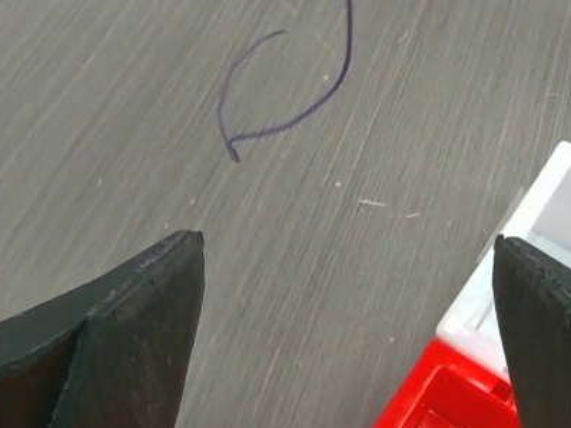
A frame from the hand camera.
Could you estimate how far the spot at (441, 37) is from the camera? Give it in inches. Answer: ~17.2 inches
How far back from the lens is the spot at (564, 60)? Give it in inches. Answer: ~16.3 inches
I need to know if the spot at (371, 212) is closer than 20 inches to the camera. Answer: yes
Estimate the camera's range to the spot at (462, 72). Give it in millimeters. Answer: ~420 millimeters
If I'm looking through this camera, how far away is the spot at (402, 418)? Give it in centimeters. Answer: ~24.5 centimeters
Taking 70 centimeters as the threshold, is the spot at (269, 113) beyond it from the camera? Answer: no
